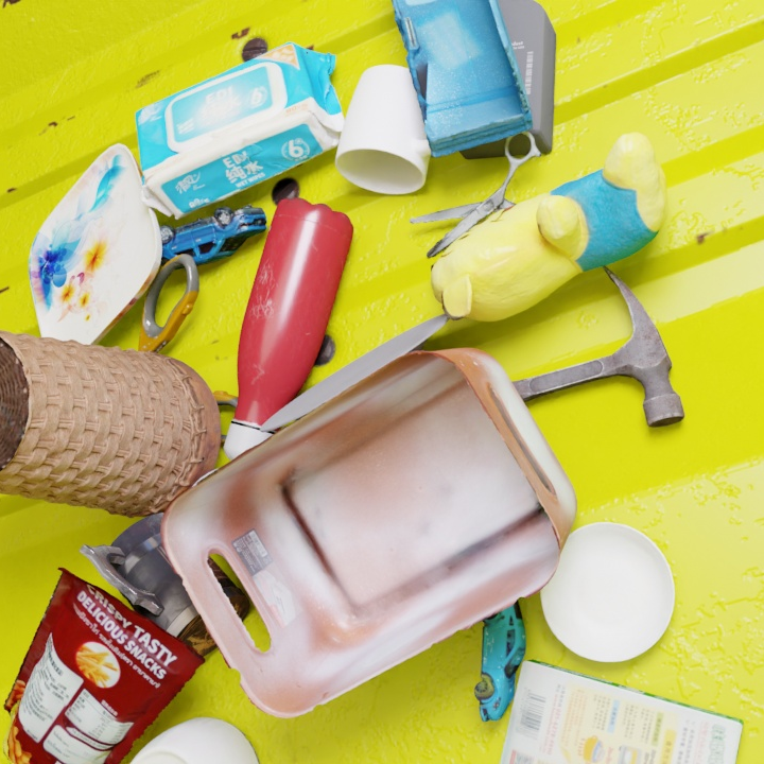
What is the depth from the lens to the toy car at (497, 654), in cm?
75.7
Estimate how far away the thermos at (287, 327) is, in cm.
86.6
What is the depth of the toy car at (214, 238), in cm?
92.8
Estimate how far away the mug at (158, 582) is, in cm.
82.8
